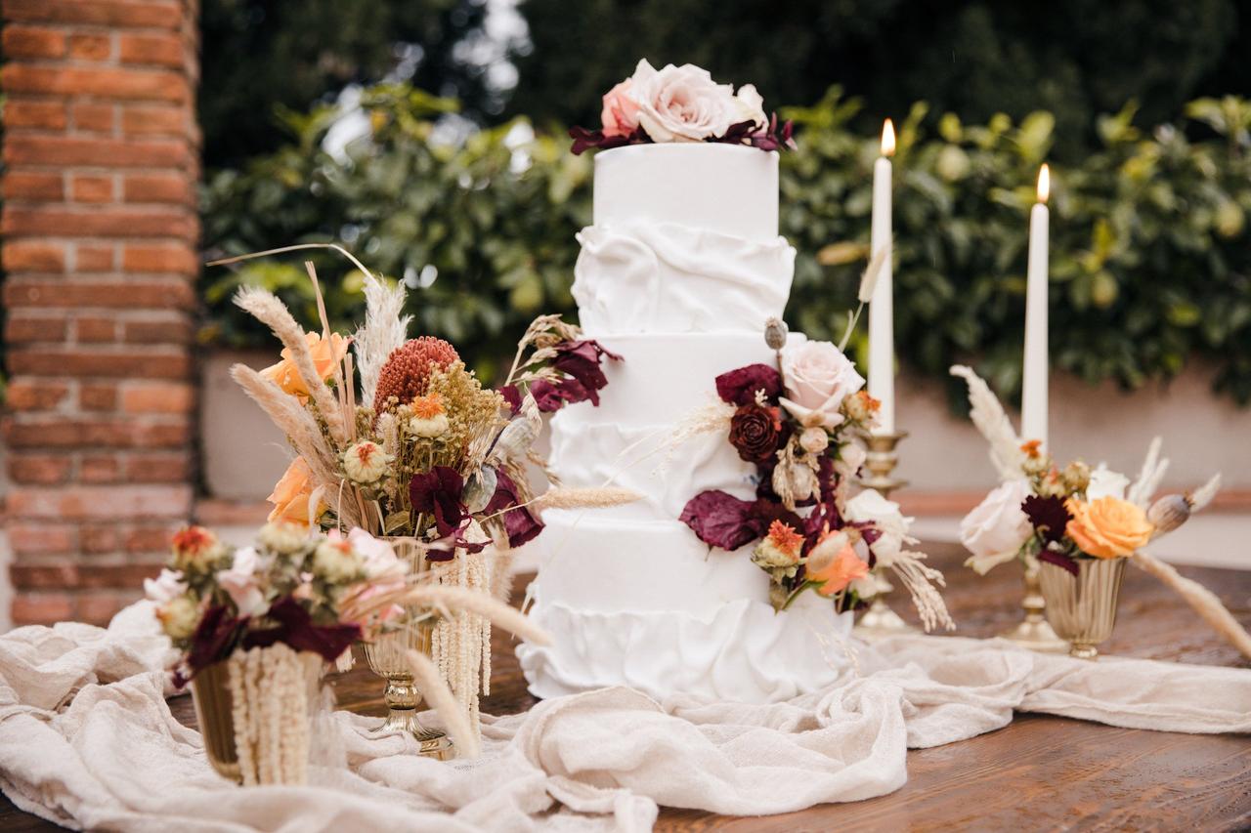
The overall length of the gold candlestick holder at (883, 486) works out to 21 cm.
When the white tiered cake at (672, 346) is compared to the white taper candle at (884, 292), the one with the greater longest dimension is the white tiered cake.
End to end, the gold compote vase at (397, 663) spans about 17 cm.
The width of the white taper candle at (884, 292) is 2 cm.
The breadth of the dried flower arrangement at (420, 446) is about 32 cm.
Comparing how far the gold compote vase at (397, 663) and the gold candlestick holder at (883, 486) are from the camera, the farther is the gold candlestick holder.
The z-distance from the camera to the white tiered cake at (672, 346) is 153 cm.
